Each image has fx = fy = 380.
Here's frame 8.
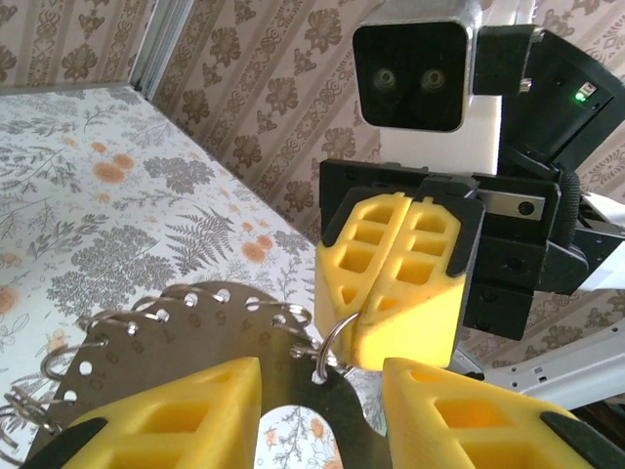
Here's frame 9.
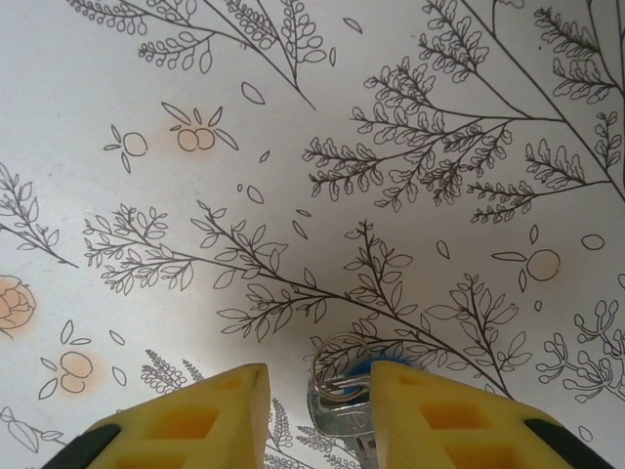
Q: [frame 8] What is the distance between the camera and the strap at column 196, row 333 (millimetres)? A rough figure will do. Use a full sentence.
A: Along the camera's viewing axis, the strap at column 196, row 333 is 105 millimeters out.
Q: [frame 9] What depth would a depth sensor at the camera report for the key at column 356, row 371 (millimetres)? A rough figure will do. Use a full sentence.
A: The distance between the camera and the key at column 356, row 371 comes out to 108 millimeters.
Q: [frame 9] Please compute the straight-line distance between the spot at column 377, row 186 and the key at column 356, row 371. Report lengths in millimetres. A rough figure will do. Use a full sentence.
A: The direct distance between the spot at column 377, row 186 and the key at column 356, row 371 works out to 53 millimeters.
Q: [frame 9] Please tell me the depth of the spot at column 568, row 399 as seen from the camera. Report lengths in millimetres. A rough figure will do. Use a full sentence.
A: Measured from the camera, the spot at column 568, row 399 is 112 millimeters away.
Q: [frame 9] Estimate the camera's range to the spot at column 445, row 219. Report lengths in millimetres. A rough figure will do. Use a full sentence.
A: The spot at column 445, row 219 sits 97 millimeters from the camera.
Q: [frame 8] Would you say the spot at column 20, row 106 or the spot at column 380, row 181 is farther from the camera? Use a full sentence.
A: From the camera's viewpoint, the farther of the spot at column 20, row 106 and the spot at column 380, row 181 is the spot at column 20, row 106.
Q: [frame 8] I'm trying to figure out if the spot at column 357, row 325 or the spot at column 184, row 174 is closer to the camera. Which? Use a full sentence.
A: Comparing the spot at column 357, row 325 and the spot at column 184, row 174, the smaller distance from the camera belongs to the spot at column 357, row 325.
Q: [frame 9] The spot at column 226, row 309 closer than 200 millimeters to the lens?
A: yes
